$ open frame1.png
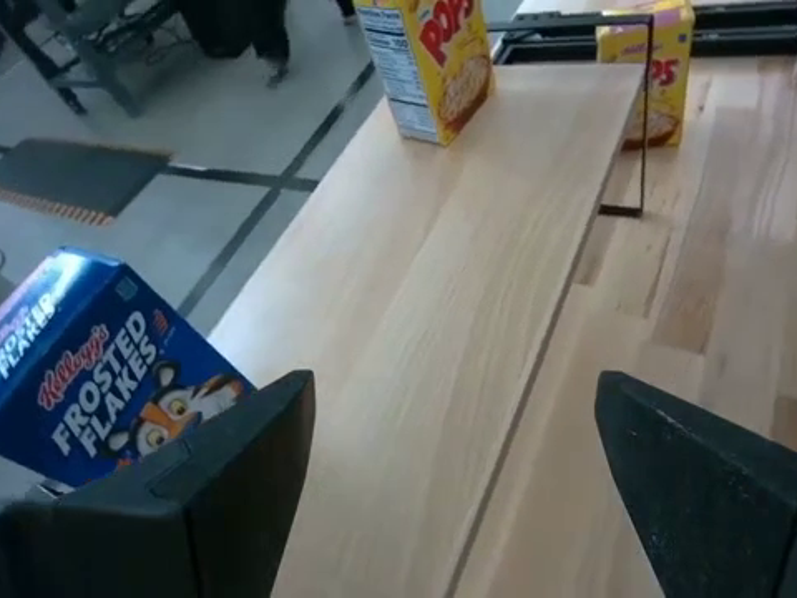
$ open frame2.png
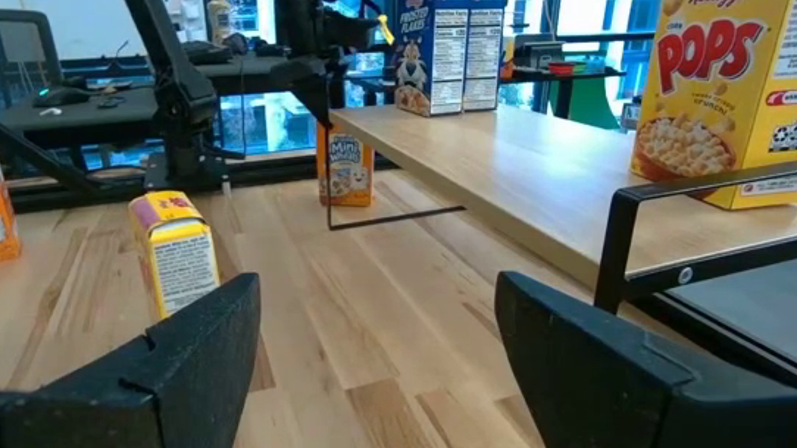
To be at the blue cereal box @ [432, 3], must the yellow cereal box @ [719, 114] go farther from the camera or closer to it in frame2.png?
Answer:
Farther.
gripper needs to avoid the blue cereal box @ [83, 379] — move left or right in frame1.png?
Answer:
Right.
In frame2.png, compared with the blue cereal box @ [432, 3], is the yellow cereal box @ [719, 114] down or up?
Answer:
Down.
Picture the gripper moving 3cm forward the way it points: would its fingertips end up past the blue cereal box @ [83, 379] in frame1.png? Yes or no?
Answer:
No.
